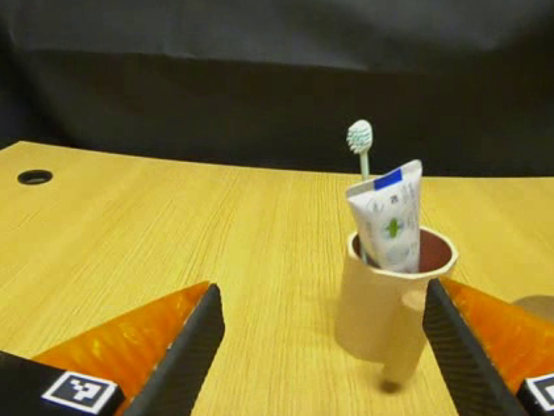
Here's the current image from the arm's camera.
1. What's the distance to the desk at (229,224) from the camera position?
46.7 centimetres
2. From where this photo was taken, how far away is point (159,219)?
46.7 centimetres
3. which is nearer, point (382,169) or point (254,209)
point (254,209)
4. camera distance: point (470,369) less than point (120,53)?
yes
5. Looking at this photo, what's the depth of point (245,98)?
59.8 centimetres
